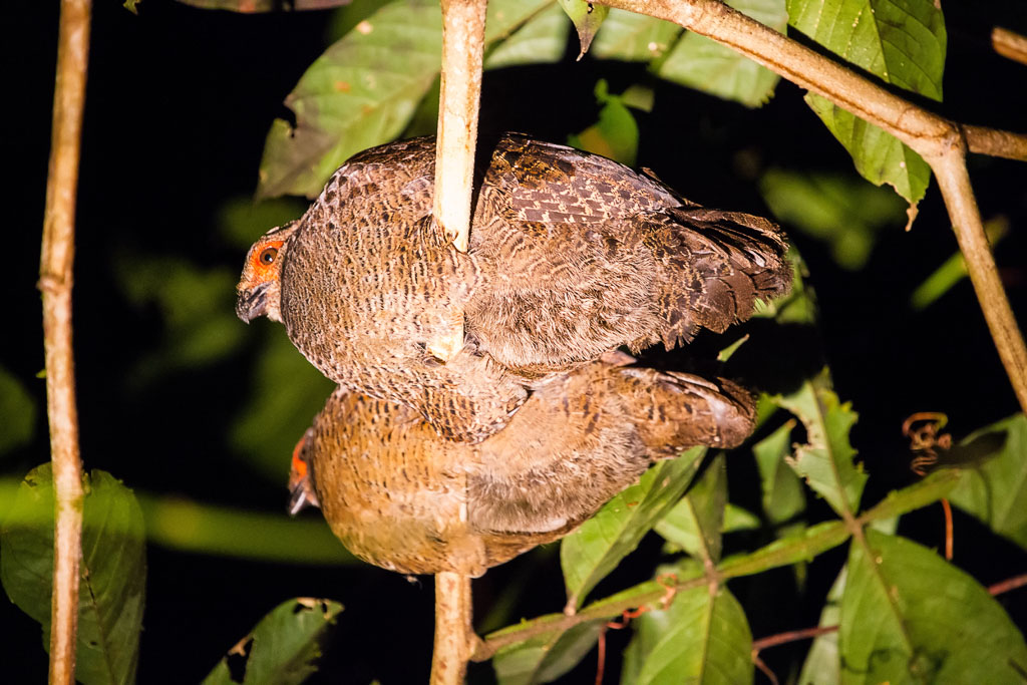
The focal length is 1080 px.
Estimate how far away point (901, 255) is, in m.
0.63
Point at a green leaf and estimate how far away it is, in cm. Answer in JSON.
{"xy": [624, 525], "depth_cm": 45.9}
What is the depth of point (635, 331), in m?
0.40
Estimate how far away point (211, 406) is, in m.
0.61
